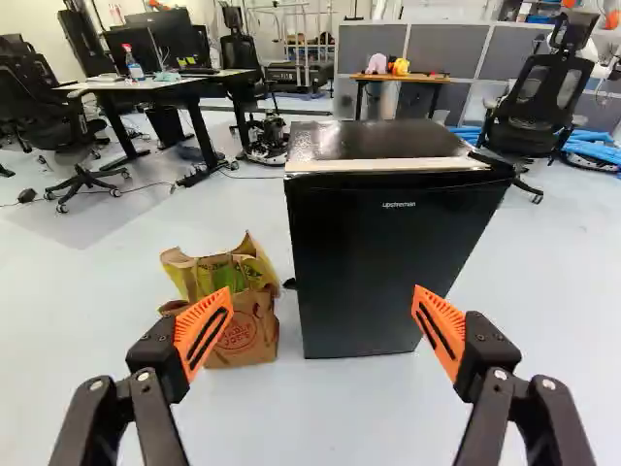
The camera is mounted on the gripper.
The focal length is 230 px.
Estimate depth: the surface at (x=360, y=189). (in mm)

445 mm

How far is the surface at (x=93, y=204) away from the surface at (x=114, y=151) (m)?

1.35 m

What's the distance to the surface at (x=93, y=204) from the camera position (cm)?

183 cm

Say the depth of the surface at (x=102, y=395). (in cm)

10 cm

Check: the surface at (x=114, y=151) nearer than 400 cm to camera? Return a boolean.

True

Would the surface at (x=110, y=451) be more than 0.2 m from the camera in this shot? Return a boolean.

False

